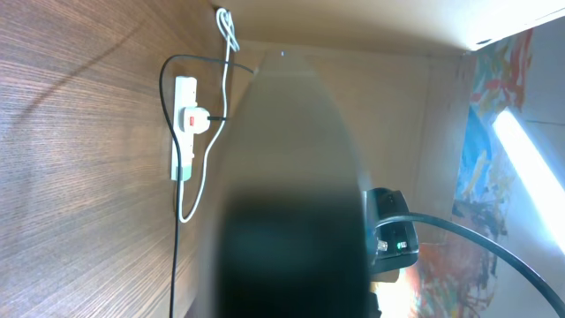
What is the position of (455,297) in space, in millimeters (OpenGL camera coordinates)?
(1576, -1252, -2584)

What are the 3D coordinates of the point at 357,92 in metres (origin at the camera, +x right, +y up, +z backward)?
(0.242, 0.220, -0.928)

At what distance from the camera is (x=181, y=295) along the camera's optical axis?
677mm

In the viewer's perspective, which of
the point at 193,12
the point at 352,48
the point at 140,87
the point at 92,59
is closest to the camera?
the point at 92,59

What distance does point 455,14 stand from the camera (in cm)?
63.4

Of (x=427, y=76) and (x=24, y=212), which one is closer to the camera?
(x=24, y=212)

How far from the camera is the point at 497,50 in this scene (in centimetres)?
232.6

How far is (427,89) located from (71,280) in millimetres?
991

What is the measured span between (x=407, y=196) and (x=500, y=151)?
2056 millimetres

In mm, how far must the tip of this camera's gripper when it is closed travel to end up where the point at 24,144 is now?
282

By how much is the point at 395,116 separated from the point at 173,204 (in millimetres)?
726

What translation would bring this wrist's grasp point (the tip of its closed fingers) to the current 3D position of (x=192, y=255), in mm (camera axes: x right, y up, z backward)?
(-231, -210, -630)

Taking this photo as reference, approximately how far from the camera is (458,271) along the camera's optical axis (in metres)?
2.552

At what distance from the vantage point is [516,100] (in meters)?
2.358

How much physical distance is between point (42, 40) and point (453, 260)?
304.1cm

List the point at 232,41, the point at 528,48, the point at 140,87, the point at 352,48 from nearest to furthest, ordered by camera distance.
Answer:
the point at 140,87 → the point at 232,41 → the point at 352,48 → the point at 528,48

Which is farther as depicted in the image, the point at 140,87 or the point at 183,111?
the point at 183,111

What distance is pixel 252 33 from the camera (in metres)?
0.840

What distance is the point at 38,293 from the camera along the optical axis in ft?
0.929

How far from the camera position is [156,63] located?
45.9 centimetres

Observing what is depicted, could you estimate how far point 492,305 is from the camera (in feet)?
8.366

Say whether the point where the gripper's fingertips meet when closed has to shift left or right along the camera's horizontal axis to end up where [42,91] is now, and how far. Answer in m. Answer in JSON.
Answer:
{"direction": "left", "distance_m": 0.223}

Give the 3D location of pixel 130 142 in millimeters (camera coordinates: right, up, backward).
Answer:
(-221, 25, -412)

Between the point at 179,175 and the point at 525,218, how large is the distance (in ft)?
10.020

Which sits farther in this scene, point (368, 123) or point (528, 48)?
point (528, 48)

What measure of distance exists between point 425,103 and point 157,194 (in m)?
0.838

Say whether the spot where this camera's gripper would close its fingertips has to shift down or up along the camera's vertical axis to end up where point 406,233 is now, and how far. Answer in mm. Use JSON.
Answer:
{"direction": "down", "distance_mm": 28}
